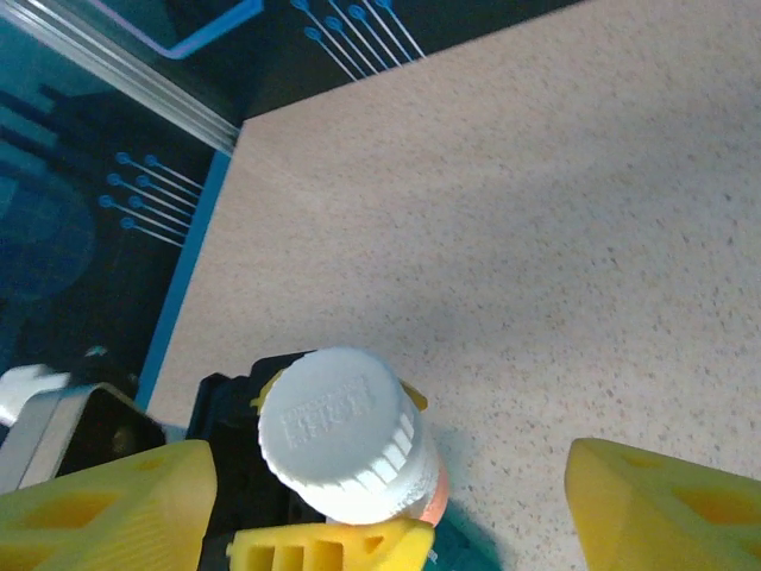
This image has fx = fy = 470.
The round white cap at 337,421 sits three centimetres from the gripper's fingertips.
